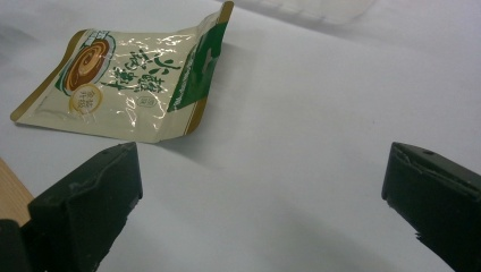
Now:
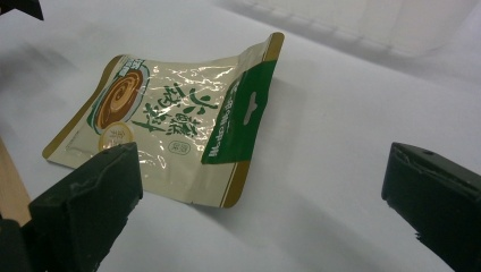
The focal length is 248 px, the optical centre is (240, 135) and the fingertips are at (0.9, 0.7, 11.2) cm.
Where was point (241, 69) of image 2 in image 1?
[199, 35]
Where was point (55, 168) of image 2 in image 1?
[24, 129]
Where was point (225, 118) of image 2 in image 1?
[186, 74]
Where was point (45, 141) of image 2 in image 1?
[13, 106]
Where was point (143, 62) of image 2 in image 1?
[108, 33]
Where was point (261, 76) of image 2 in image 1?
[215, 35]
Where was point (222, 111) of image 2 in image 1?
[184, 70]
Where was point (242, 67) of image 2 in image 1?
[200, 34]
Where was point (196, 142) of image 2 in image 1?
[162, 96]
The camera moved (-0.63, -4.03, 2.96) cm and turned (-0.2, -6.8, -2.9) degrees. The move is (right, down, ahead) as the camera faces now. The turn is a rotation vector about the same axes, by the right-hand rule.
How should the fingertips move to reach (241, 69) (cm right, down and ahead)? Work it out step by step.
Match in image 1: (199, 35)
Lens distortion: small
Corrected for the turn = (199, 35) rotated by (0.2, 6.8, 2.9) degrees = (234, 34)
Disparity in y = 34 - 69 = -35 px
Pixels from centre = 34 - 135 = -101 px
Depth = (focal length * move down - pixels from centre * move ahead) / disparity = (248 * (-4.03) - (-101) * 2.96) / (-35) = (-999.44 - (-298.96)) / (-35) = -700.48 / (-35) = 20.0 cm
Right of the camera = (x - centre x) * depth / focal length = (241 - 240) * 20.0 / 248 = 0.1 cm
Down from the camera = (y - centre y) * depth / focal length = (69 - 135) * 20.0 / 248 = -5.3 cm
From the fingertips = (right, down, depth) - fingertips = (0.1, -5.3, 20.0) - (0.9, 0.7, 11.2) = (-0.8, -6.0, 8.8) cm
Between the fingers? no
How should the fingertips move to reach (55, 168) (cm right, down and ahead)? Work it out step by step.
Match in image 1: (24, 129)
Lens distortion: small
Corrected for the turn = (24, 129) rotated by (0.2, 6.8, 2.9) degrees = (72, 119)
Disparity in y = 119 - 168 = -49 px
Pixels from centre = 119 - 135 = -16 px
Depth = (focal length * move down - pixels from centre * move ahead) / disparity = (248 * (-4.03) - (-16) * 2.96) / (-49) = (-999.44 - (-47.36)) / (-49) = -952.08 / (-49) = 19.4 cm
Right of the camera ~ -14.7 cm
Down from the camera ~ 2.6 cm
From the fingertips = (right, down, depth) - fingertips = (-14.7, 2.6, 19.4) - (0.9, 0.7, 11.2) = (-15.6, 1.9, 8.2) cm
Between the fingers? no
